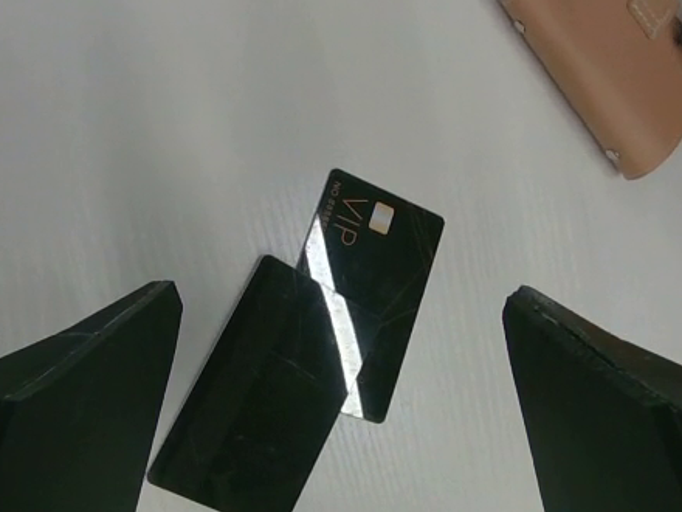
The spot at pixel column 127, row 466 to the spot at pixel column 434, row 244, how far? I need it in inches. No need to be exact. 6 in
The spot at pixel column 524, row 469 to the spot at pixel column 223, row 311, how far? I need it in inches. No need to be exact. 6 in
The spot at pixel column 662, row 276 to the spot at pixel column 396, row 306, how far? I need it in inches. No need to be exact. 6 in
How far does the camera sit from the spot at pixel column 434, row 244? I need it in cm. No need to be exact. 24 cm
